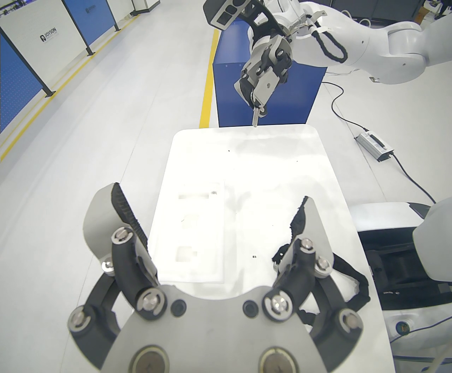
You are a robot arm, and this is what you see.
Judging by the image, how wide do you think the power adapter @ (374, 146) is? Answer in a sentence.
For the power adapter @ (374, 146), the width is 0.141 m.
How much length does the power adapter @ (374, 146) have? Answer in a sentence.
The estimate for the length of the power adapter @ (374, 146) is 0.288 m.
Given the power adapter @ (374, 146) and the blue cabinet @ (271, 106), return the one closer to the camera. Answer in a sentence.
Looking at the power adapter @ (374, 146) and the blue cabinet @ (271, 106), what sits nearer the lens is the blue cabinet.
